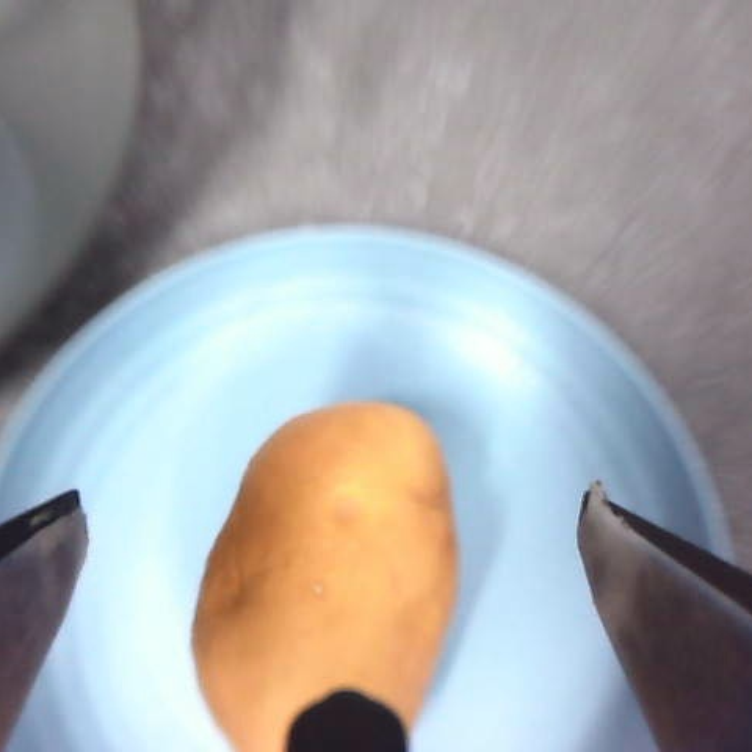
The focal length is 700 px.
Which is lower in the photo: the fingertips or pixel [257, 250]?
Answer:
In the photo, the fingertips appear lower than pixel [257, 250].
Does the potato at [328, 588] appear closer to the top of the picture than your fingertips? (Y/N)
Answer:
N.
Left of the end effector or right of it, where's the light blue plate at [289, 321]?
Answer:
Pretty sure it's left.
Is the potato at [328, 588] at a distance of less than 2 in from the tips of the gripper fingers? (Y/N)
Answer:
Y
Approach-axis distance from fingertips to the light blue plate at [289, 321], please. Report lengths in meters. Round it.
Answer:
0.10 m from the fingertips.
